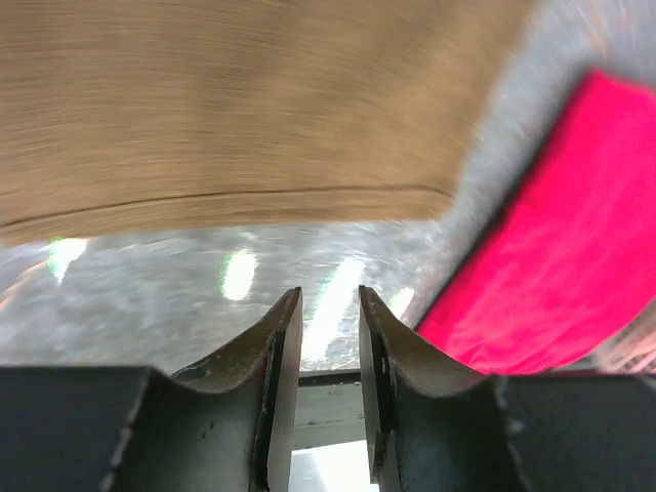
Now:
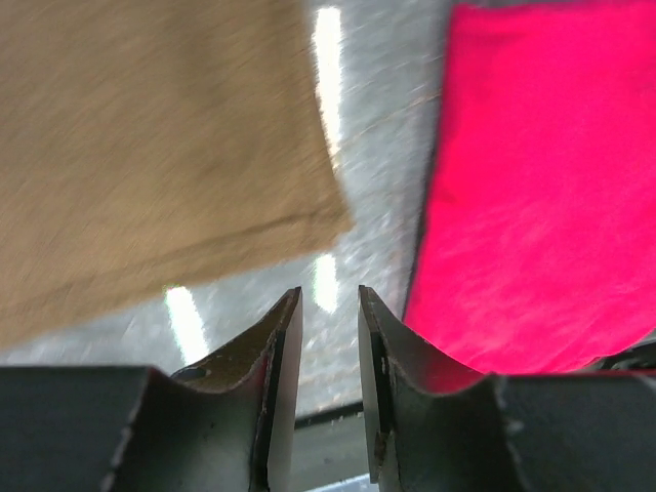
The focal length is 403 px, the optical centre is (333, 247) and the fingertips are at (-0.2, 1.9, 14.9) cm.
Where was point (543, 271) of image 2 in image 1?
[557, 281]
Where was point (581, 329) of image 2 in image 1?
[552, 337]
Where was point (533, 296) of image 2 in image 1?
[538, 301]
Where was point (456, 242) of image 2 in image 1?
[521, 241]
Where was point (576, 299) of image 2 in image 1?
[561, 311]
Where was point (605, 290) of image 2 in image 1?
[581, 308]
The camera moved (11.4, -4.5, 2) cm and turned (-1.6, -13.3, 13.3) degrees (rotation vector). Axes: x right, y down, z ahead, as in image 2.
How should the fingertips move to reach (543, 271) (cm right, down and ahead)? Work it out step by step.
Same point in image 1: (557, 281)
Lens distortion: small
Without the rotation = (557, 281) rotated by (1.6, 13.3, -13.3) degrees = (701, 201)
Shift in x = 701 − 543 = 158 px
Pixels from centre = 701 − 333 = 368 px
Depth = (focal length × move right − pixels from centre × move ahead) ÷ shift = (403 × 11.4 − 368 × 2) ÷ 158 = (4594.2 − 736) ÷ 158 = 3858.2 ÷ 158 = 24.4 cm
Right of the camera = (x − centre x) × depth ÷ focal length = (543 − 333) × 24.4 ÷ 403 = 12.7 cm
Down from the camera = (y − centre y) × depth ÷ focal length = (271 − 247) × 24.4 ÷ 403 = 1.5 cm
Offset = (right, down, depth) − fingertips = (12.7, 1.5, 24.4) − (-0.2, 1.9, 14.9) = (12.9, -0.4, 9.5) cm
Between the fingers? no
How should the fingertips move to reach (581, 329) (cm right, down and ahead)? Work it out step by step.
Same point in image 1: (552, 337)
Lens distortion: small
Without the rotation = (552, 337) rotated by (1.6, 13.3, -13.3) degrees = (709, 267)
Shift in x = 709 − 581 = 128 px
Pixels from centre = 709 − 333 = 376 px
Depth = (focal length × move right − pixels from centre × move ahead) ÷ shift = (403 × 11.4 − 376 × 2) ÷ 128 = (4594.2 − 752) ÷ 128 = 3842.2 ÷ 128 = 30.0 cm
Right of the camera ≈ 18.7 cm
Down from the camera ≈ 6.2 cm
Offset = (right, down, depth) − fingertips = (18.7, 6.2, 30.0) − (-0.2, 1.9, 14.9) = (18.9, 4.3, 15.1) cm
Between the fingers? no
